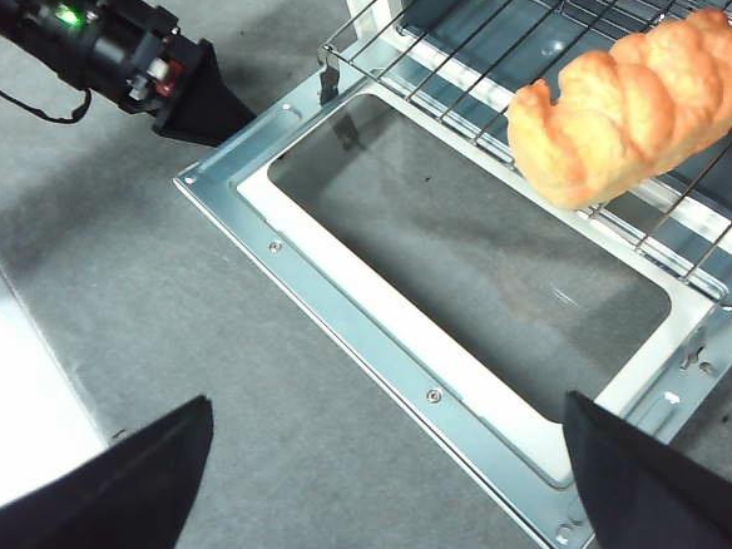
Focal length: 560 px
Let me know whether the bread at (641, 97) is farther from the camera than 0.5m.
No

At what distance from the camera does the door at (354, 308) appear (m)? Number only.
0.307

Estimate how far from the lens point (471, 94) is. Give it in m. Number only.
0.349

